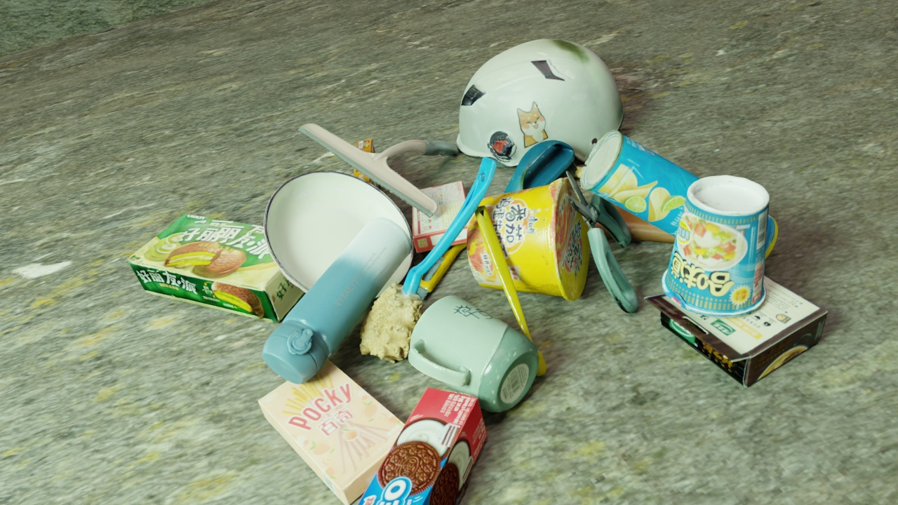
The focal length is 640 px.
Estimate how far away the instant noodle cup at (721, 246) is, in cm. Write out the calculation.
Endpoints: (717, 175), (717, 315)
Physical size ~ 13.5 cm
Size in the image = 315 - 175 = 140 px
Depth = focal length * physical size / size in the image = 640 * 13.5 / 140 = 61.7 cm
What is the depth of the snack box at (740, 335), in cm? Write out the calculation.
Endpoints: (646, 298), (827, 314)
Physical size ~ 17.9 cm
Size in the image = sqrt((827 - 646)**2 + (314 - 298)**2) = 182 px
Depth = focal length * physical size / size in the image = 640 * 17.9 / 182 = 62.9 cm
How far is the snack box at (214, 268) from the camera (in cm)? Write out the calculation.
Endpoints: (127, 257), (302, 296)
Physical size ~ 23.7 cm
Size in the image = sqrt((302 - 127)**2 + (296 - 257)**2) = 179 px
Depth = focal length * physical size / size in the image = 640 * 23.7 / 179 = 84.7 cm
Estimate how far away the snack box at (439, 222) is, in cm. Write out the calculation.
Endpoints: (428, 187), (428, 251)
Physical size ~ 8.8 cm
Size in the image = 251 - 187 = 64 px
Depth = focal length * physical size / size in the image = 640 * 8.8 / 64 = 88.0 cm
